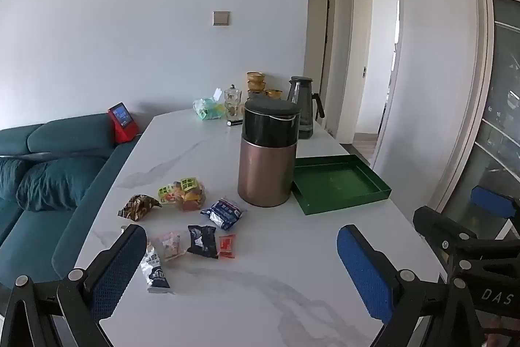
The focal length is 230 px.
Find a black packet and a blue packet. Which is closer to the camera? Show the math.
Black packet: at (203, 241), depth ≈ 42.8 cm
Blue packet: at (223, 213), depth ≈ 49.1 cm
Compare the depths: 42.8 < 49.1
Answer: black packet
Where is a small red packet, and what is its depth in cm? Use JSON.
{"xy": [227, 246], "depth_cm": 42.8}
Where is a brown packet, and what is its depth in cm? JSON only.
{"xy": [139, 206], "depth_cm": 47.6}
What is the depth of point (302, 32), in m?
1.089
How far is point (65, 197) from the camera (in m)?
0.939
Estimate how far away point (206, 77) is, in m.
1.189
